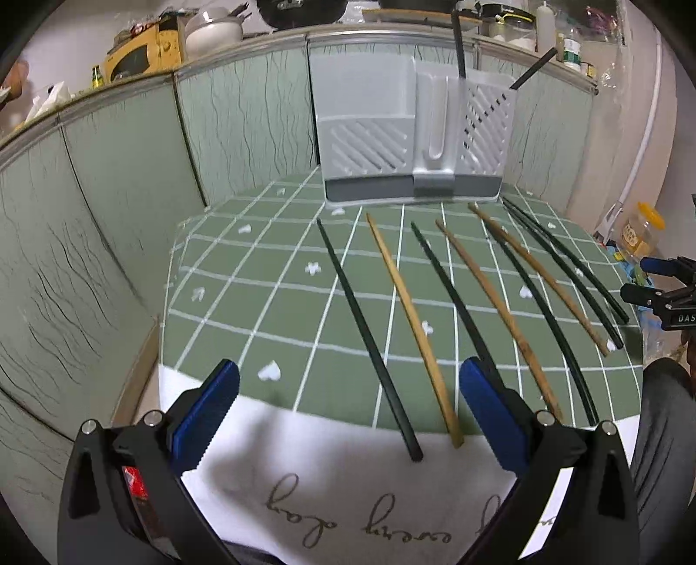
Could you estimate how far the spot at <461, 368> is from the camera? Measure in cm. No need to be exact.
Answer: 11 cm
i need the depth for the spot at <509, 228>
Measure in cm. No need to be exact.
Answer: 28 cm
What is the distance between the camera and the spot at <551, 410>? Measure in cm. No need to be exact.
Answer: 13 cm
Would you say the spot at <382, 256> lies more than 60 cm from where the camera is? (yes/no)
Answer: No
